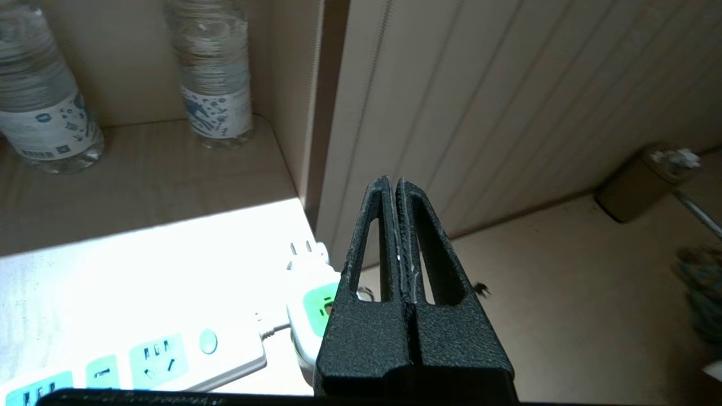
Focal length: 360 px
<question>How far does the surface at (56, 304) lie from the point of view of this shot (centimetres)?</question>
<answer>31</answer>
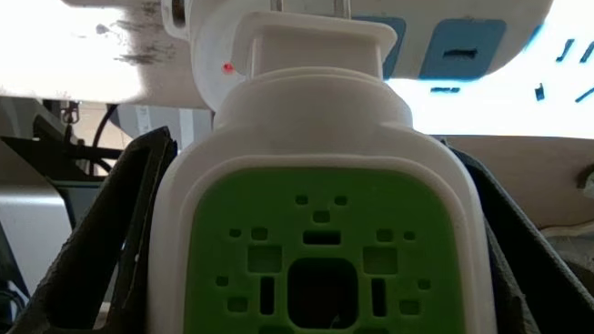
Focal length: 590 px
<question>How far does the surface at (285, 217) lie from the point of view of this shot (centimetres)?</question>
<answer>8</answer>
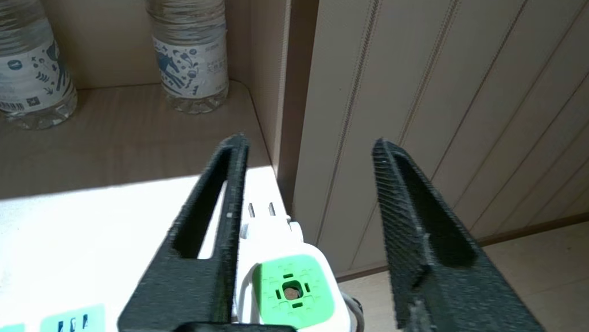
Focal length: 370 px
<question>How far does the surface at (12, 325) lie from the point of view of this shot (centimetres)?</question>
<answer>21</answer>
